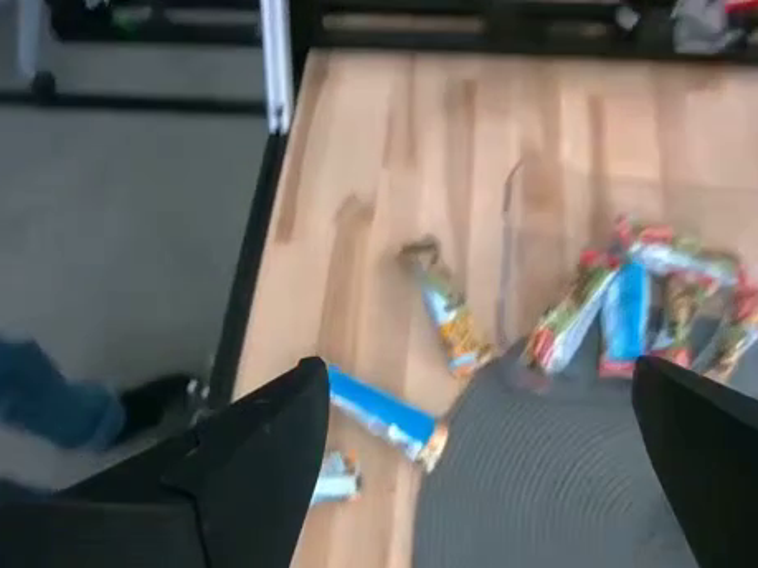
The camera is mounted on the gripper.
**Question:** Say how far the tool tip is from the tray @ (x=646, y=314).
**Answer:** Approx. 36.8 centimeters

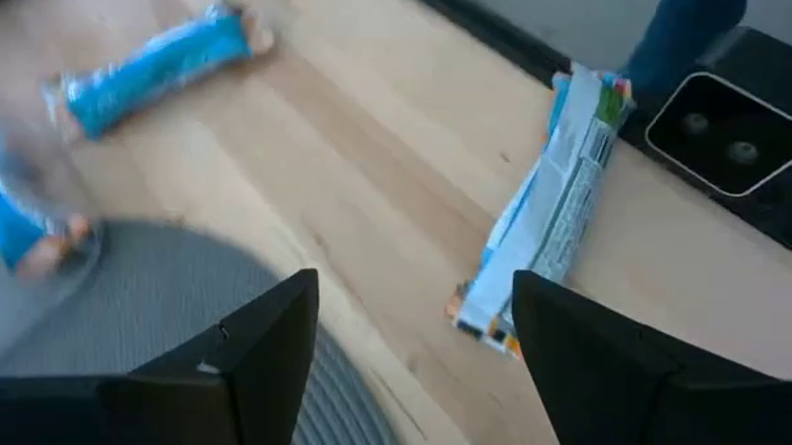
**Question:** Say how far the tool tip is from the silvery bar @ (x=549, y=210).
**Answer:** Approx. 7.8 centimeters

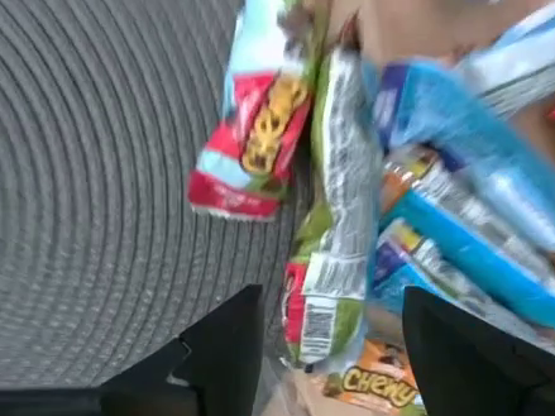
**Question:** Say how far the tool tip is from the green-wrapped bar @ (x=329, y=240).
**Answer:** Approx. 3.1 centimeters

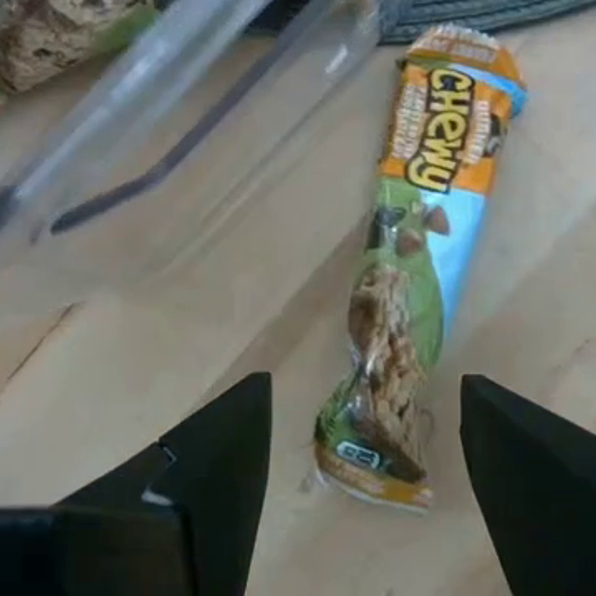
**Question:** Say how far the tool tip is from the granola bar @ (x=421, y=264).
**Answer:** Approx. 4.3 centimeters

